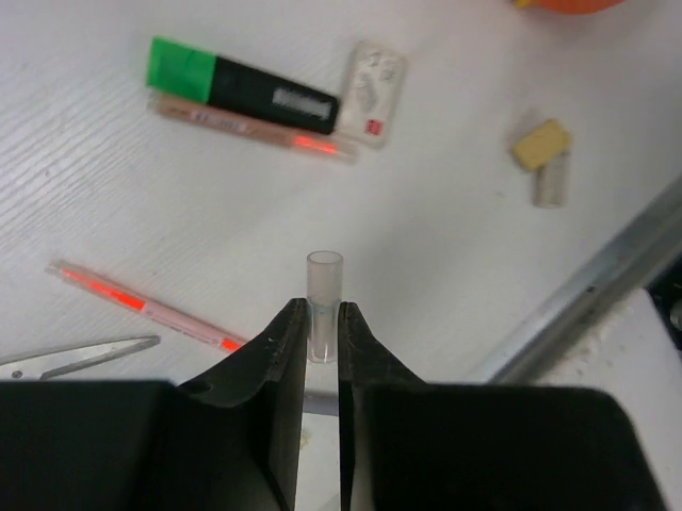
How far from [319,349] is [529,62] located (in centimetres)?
25.8

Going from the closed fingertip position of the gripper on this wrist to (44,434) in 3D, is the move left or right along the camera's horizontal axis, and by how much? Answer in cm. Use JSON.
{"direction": "left", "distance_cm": 1.7}

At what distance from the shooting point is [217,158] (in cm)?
23.8

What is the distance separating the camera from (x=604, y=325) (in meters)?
0.340

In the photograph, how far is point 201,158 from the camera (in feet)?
0.774

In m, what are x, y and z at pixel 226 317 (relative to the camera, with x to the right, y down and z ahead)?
(-0.067, 0.034, 0.251)

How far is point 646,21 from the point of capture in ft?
1.022

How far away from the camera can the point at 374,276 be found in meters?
0.275

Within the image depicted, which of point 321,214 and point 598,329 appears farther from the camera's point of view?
point 598,329

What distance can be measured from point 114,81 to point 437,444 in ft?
0.824

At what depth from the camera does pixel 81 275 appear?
226 millimetres

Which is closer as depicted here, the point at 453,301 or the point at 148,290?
the point at 148,290

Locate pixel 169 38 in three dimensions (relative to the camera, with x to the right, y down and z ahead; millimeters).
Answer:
(-91, -121, 224)

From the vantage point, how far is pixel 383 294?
278 mm

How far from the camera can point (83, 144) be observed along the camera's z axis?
218 millimetres

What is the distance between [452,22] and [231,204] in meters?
0.185

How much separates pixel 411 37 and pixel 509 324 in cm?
21.2

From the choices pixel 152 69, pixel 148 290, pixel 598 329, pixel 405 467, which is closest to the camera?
pixel 405 467

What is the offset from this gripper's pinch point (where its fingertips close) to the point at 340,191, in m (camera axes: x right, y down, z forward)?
(0.008, -0.061, 0.112)

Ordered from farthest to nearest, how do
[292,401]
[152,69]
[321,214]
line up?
[321,214]
[152,69]
[292,401]

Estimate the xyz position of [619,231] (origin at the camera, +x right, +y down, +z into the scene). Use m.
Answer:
(0.228, -0.025, 0.332)

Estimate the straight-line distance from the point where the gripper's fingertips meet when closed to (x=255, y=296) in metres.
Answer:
0.114

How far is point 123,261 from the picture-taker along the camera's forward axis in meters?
0.231

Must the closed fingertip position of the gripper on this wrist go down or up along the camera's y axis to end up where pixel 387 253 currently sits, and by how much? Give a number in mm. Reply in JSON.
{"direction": "up", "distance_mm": 22}

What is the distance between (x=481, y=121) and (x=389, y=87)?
7.7cm

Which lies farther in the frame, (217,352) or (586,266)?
(586,266)

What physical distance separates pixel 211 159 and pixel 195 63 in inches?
1.97
